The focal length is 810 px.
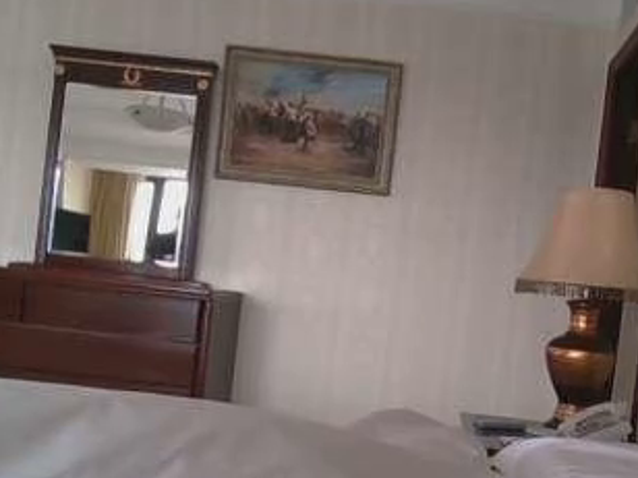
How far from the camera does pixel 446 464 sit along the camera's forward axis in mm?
1252

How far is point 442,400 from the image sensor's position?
11.933ft

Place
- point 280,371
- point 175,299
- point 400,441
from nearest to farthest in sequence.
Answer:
point 400,441
point 175,299
point 280,371

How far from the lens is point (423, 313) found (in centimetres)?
368.3

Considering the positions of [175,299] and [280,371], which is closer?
[175,299]

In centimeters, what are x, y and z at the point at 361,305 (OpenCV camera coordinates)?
(19.7, 30.6, 372.8)

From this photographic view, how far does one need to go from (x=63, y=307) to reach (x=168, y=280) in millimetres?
443

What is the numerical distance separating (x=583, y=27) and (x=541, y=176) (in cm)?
71.0

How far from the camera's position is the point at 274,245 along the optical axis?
380.5cm

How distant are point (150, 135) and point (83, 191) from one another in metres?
0.393

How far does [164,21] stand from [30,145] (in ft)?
2.751

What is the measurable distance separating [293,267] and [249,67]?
3.060ft

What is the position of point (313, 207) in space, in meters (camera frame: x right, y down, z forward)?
(-0.015, -0.137, 3.792)

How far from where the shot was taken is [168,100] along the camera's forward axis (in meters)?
3.870

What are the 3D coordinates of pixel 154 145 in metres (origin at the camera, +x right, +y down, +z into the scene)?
(-0.727, -0.411, 3.871)

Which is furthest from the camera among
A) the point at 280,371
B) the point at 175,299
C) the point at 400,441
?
the point at 280,371

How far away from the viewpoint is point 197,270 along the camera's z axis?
3844mm

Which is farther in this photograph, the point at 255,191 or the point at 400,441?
the point at 255,191

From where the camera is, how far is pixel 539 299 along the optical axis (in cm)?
360.8

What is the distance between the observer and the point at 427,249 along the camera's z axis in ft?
12.154

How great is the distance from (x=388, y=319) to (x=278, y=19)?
1459mm

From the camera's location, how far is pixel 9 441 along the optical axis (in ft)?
2.219

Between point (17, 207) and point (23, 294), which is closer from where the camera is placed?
point (23, 294)
